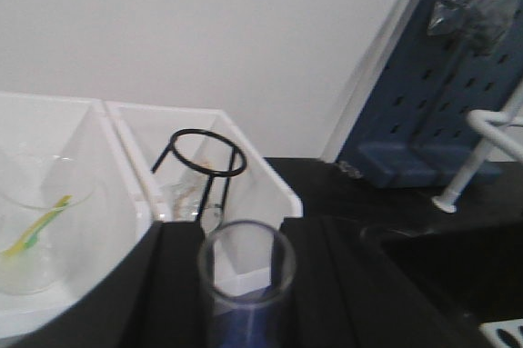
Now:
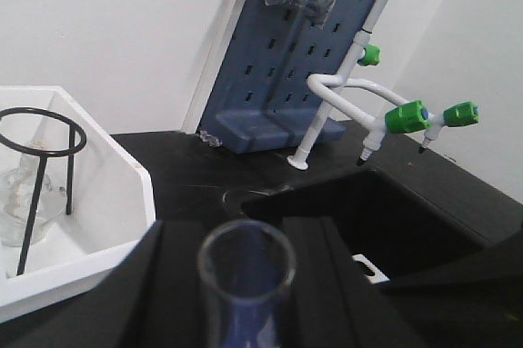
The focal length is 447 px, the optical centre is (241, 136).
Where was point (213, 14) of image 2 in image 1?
[367, 43]
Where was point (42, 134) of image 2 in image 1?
[202, 153]
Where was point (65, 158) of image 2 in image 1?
[225, 178]
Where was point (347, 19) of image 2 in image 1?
[517, 50]
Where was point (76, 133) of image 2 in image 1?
[238, 155]
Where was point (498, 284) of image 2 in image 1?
out of view
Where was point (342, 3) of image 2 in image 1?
[513, 33]
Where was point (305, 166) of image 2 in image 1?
[452, 209]
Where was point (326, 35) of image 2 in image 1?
[490, 67]
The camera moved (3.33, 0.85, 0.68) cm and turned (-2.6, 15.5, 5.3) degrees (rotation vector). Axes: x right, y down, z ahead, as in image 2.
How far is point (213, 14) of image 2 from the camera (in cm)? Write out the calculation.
Match in image 1: (367, 43)
Lens distortion: small
Without the rotation = (367, 43) rotated by (2.6, -15.5, -5.3) degrees = (234, 20)
Shift in x = 234 − 213 = 21 px
Pixels from centre = 234 − 241 = -7 px
Depth = (focal length × move right − pixels from centre × move ahead) ÷ shift = (447 × 3.33 − (-7) × 0.68) ÷ 21 = (1488.51 − (-4.76)) ÷ 21 = 1493.27 ÷ 21 = 71.1 cm
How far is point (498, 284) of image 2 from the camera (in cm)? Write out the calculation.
Match in image 1: out of view, so can't triangulate
Depth by eye ≈ 14.1 cm
